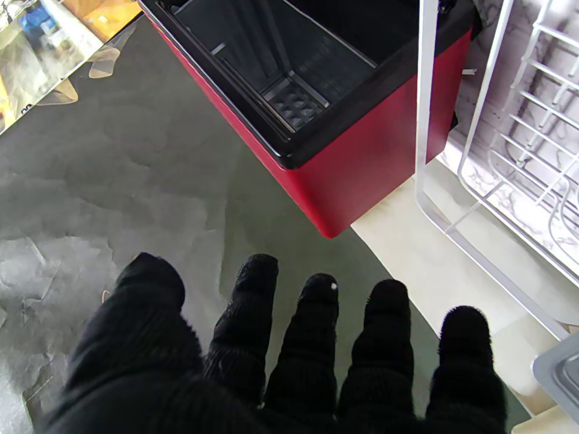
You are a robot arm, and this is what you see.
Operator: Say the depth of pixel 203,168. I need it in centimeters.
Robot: about 74.3 cm
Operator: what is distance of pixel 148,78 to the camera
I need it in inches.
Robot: about 34.0 in
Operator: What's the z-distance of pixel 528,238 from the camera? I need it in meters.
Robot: about 0.347 m
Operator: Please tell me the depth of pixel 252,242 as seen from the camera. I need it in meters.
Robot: about 0.666 m
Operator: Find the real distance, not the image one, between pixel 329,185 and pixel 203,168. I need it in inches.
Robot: about 20.1 in
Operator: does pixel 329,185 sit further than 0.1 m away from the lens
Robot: yes
